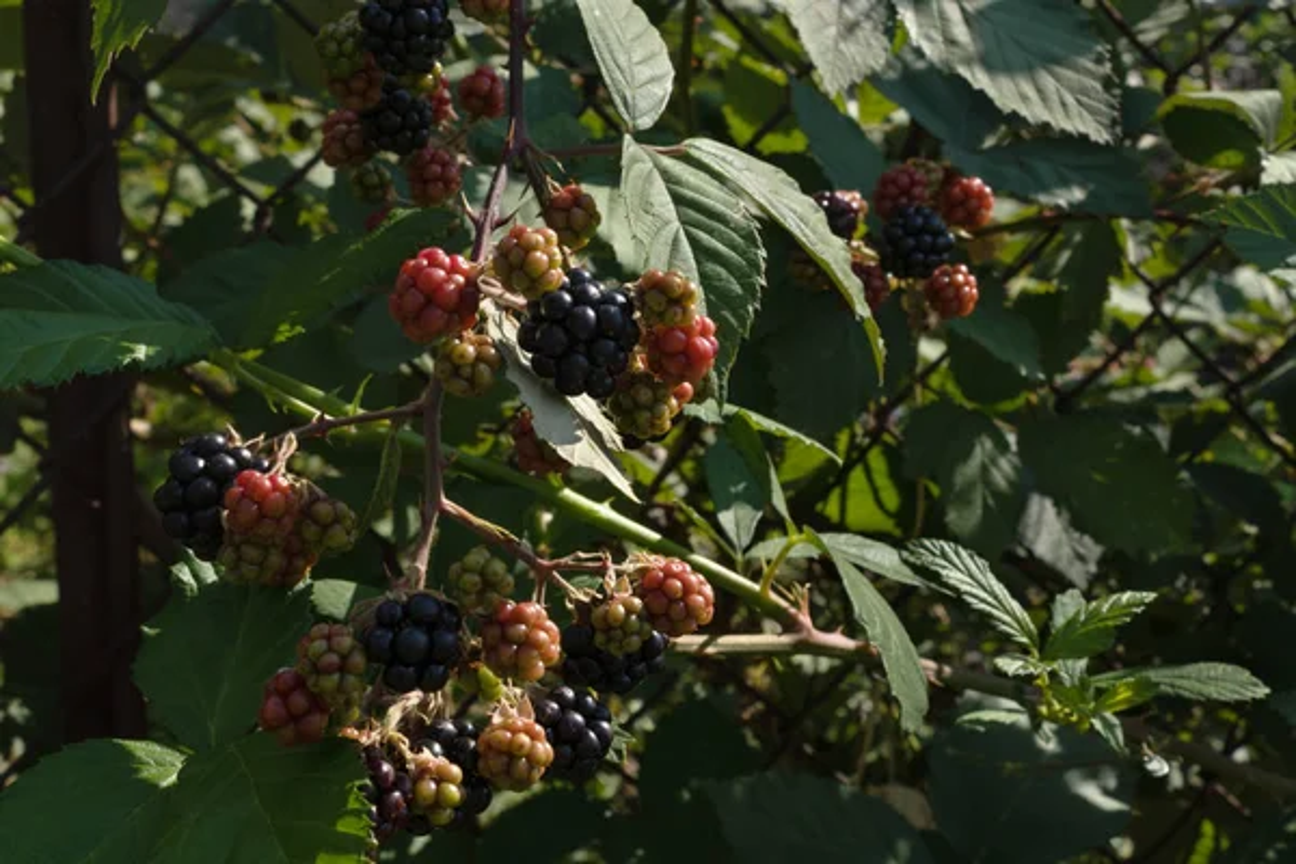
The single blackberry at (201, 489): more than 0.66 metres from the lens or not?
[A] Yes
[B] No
B
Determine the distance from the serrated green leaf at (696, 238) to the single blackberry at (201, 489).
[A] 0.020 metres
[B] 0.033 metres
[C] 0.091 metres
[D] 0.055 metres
C
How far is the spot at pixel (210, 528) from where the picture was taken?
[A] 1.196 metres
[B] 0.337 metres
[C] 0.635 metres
B
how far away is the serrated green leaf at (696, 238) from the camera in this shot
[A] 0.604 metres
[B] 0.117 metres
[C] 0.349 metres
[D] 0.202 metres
C
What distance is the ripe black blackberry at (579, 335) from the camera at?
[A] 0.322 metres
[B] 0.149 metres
A
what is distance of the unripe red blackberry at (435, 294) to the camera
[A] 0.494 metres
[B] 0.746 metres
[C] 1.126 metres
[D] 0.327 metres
D
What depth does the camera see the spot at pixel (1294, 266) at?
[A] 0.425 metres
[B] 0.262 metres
A
